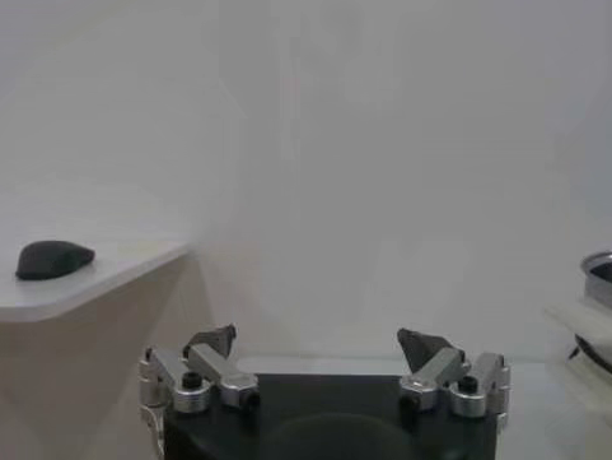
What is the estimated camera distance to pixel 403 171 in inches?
25.60

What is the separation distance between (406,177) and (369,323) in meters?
0.245

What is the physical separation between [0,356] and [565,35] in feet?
3.625

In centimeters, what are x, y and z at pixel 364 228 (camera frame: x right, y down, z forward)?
(9.4, -0.2, 67.2)

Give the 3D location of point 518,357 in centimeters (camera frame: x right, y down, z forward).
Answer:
(34.6, 20.7, 67.9)

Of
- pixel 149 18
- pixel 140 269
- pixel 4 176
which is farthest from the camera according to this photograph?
pixel 4 176

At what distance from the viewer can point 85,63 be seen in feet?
2.199

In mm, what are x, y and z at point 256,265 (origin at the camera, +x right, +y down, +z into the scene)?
(-83, 60, 703)

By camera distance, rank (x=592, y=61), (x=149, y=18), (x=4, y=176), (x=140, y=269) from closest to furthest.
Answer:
(x=140, y=269) → (x=592, y=61) → (x=149, y=18) → (x=4, y=176)

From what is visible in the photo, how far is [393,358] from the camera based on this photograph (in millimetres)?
695

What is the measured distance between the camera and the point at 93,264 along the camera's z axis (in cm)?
56.1

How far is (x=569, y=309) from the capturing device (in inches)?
14.58

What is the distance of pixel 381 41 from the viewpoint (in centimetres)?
62.1

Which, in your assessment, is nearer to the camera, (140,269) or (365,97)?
(140,269)

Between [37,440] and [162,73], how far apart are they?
0.747 metres

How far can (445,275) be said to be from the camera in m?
0.671

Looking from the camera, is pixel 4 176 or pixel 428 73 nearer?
pixel 428 73

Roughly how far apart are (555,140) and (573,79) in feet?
0.289

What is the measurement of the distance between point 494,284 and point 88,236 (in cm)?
68.7

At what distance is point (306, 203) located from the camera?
675 mm

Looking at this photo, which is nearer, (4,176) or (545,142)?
(545,142)

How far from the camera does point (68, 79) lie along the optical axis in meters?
0.678

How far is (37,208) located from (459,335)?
755 millimetres
